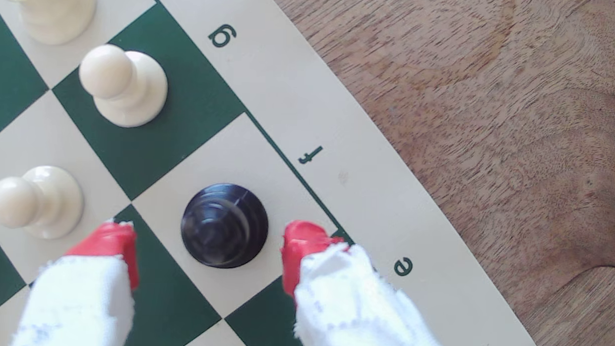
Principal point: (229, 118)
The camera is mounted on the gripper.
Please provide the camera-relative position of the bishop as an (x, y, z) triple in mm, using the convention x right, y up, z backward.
(-1, -24, -137)
